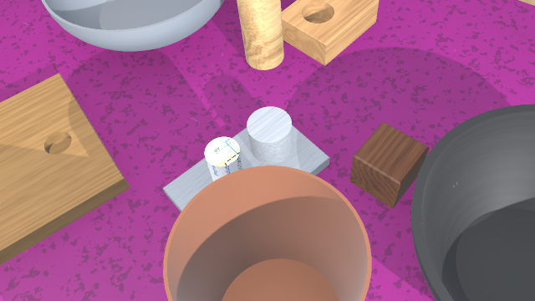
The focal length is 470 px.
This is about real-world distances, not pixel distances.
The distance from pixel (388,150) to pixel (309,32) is 12 centimeters.
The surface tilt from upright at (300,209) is 2°.
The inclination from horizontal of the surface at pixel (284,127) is 0°.
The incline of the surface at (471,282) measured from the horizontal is 0°.
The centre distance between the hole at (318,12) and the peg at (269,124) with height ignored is 12 centimeters.
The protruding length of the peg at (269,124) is 2 centimeters.
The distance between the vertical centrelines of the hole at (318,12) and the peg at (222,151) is 15 centimeters.
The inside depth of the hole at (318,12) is 2 centimeters.
